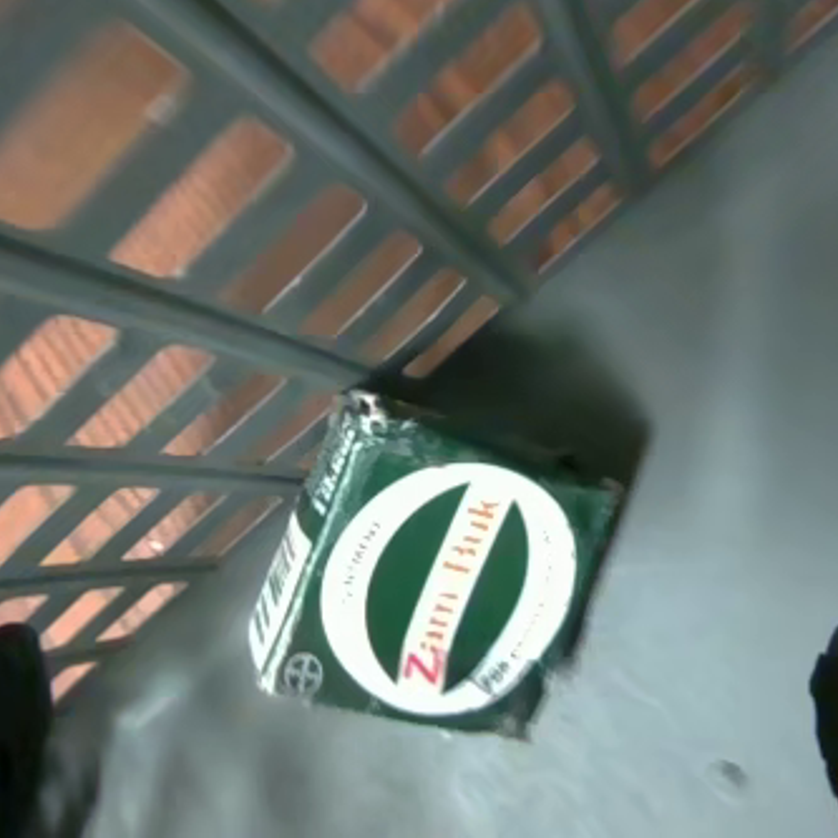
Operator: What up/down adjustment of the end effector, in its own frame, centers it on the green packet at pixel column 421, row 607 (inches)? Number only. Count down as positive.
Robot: 1.7
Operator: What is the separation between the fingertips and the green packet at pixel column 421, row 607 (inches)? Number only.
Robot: 3.0
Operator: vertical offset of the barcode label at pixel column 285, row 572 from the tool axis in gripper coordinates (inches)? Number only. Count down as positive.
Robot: 1.5
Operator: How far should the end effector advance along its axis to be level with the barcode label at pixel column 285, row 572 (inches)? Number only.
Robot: 2.6
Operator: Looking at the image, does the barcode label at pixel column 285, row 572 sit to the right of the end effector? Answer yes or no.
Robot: No.
